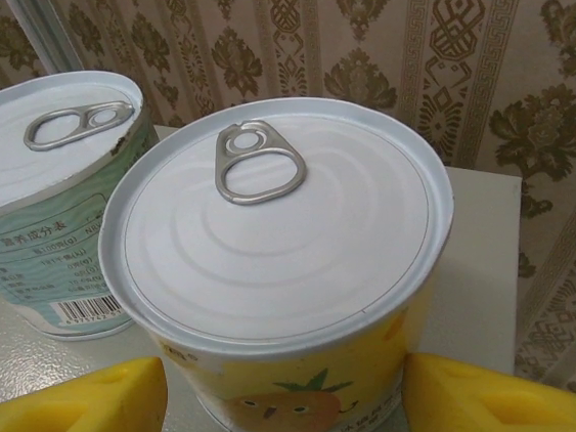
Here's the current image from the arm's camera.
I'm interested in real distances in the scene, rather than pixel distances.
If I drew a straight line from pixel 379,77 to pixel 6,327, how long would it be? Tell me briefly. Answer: Estimated: 11.5 inches.
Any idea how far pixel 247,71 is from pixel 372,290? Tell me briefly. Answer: Somewhere around 14.9 inches.
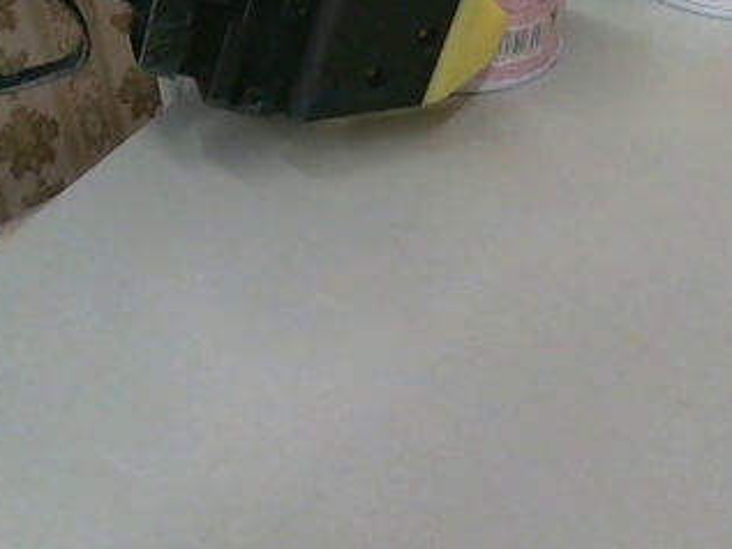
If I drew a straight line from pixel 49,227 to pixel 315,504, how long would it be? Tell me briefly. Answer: Estimated: 4.3 inches.
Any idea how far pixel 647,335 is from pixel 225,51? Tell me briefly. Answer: Somewhere around 4.9 inches.
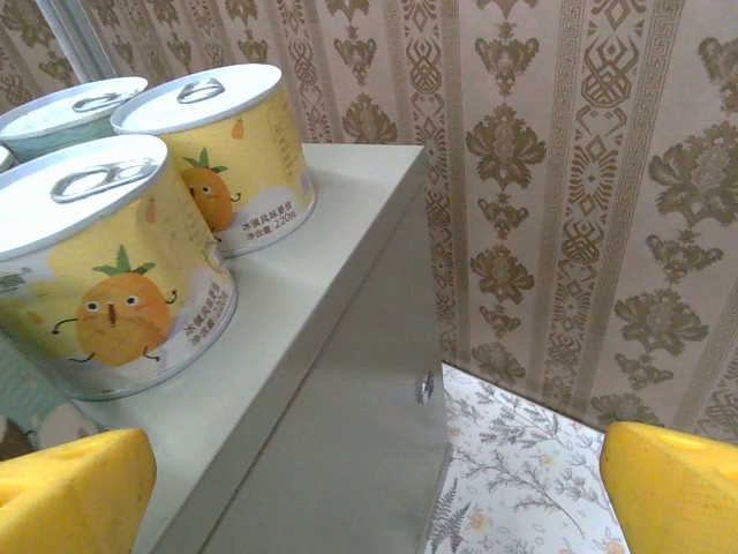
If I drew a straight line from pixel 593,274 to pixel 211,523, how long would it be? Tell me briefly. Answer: Estimated: 14.1 inches.
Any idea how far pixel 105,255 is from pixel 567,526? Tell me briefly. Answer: Somewhere around 17.7 inches.
